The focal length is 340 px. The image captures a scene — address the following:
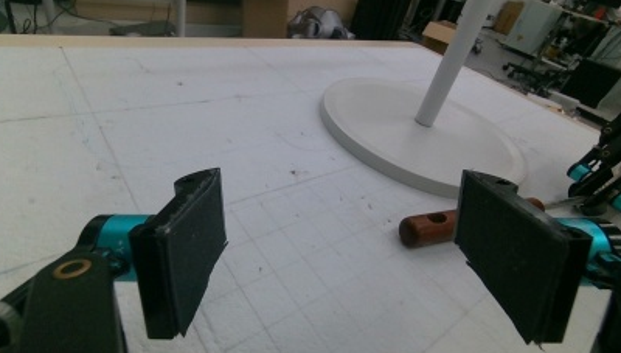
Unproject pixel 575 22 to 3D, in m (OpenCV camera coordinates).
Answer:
(2.821, -1.640, 3.577)

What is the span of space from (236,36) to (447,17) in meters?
2.584

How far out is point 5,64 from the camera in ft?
0.908

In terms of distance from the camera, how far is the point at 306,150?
277mm

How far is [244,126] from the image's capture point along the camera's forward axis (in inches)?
11.18

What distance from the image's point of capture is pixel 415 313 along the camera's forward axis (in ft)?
0.575

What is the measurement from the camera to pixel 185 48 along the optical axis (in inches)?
15.38

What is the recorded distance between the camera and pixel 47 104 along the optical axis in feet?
0.807

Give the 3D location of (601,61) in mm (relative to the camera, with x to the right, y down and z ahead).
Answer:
(2761, -1091, 3191)

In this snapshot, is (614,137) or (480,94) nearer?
(614,137)

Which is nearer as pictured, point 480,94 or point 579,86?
point 480,94

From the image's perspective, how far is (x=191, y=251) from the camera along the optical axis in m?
0.077

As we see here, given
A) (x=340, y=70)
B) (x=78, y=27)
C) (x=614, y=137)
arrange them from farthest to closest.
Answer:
(x=78, y=27), (x=340, y=70), (x=614, y=137)

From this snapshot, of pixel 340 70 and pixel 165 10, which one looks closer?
pixel 340 70

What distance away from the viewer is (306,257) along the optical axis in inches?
7.40

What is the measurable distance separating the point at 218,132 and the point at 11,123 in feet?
0.440

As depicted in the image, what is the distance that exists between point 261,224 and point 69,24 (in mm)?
2471

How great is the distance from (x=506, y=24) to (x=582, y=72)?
1.511 meters

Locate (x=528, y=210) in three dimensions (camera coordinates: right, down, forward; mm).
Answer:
(49, 8, 75)

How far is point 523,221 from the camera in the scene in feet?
0.243

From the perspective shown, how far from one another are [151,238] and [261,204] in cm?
14.9

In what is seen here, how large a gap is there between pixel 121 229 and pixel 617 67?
3996 mm

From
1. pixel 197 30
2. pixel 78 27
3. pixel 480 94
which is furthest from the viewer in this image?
pixel 197 30
